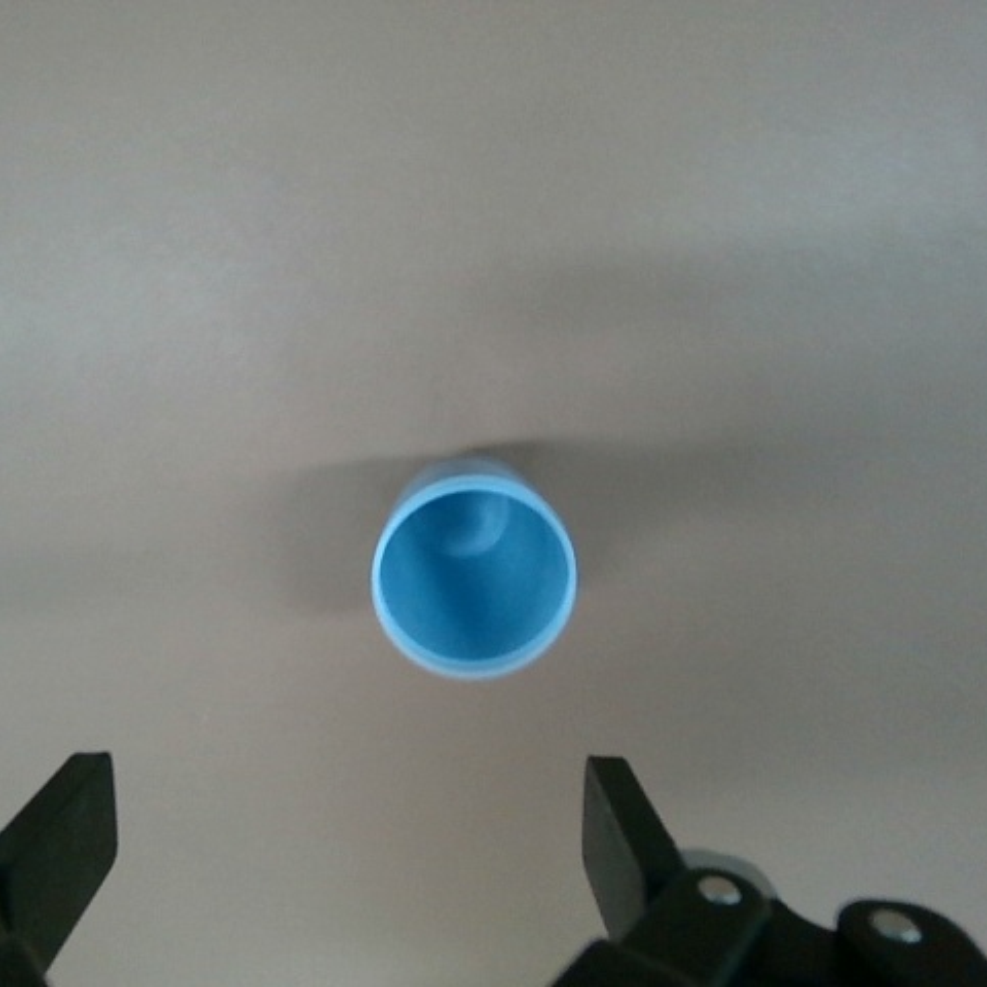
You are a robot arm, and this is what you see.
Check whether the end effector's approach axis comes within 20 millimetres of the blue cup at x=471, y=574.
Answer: no
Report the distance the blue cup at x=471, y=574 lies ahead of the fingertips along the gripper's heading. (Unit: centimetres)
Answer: roughly 22.5 centimetres
